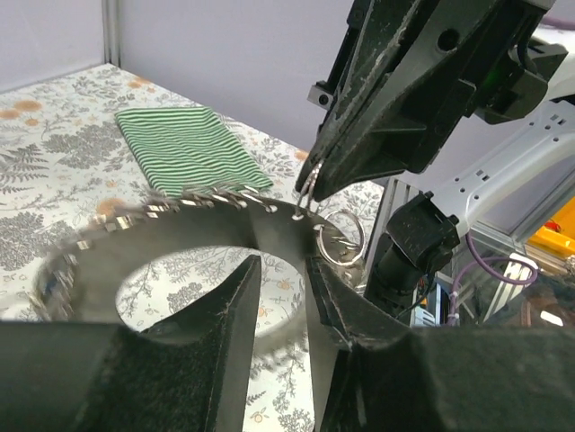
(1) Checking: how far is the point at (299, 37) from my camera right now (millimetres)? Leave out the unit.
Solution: 690
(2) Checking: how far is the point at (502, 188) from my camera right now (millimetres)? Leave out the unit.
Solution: 426
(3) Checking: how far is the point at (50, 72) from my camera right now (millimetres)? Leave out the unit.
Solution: 721
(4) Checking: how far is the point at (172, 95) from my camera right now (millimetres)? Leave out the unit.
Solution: 789
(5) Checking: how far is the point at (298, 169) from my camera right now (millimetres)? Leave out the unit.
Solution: 709
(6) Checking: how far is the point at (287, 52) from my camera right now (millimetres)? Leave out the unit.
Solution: 715
